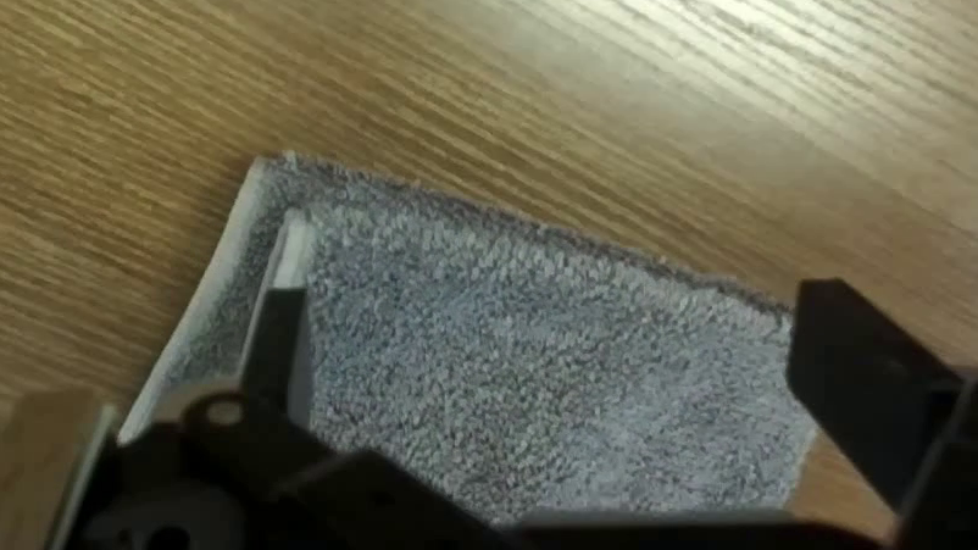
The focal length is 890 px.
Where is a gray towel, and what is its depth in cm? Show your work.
Location: (554, 368)
Endpoints: (195, 294), (813, 434)
Size in the image = √((813 − 195)² + (434 − 294)²) = 634 px
Real size ≈ 20.7 cm
Distance = focal length × real size ÷ size in the image = 890 × 20.7 ÷ 634 = 29.1 cm
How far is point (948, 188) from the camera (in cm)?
29.7
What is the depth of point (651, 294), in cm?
27.7
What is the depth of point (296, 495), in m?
0.093
